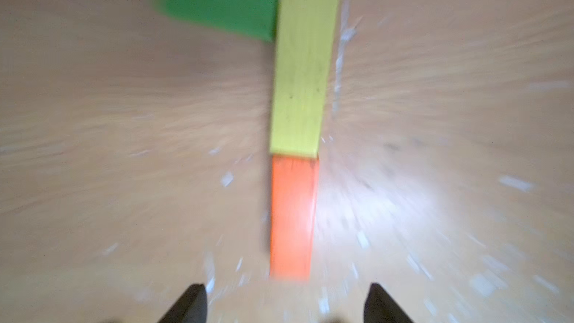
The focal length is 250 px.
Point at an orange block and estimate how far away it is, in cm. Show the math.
Pixel: (295, 172)
Edges: (271, 216), (314, 218)
Size in pixels = sqrt((314 - 271)**2 + (218 - 216)**2) = 43 px
Real size ~ 3.0 cm
Depth = focal length * real size / size in pixels = 250 * 3.0 / 43 = 17.4 cm
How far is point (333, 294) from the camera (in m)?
0.21
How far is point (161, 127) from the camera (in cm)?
17.1
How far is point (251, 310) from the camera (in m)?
0.22
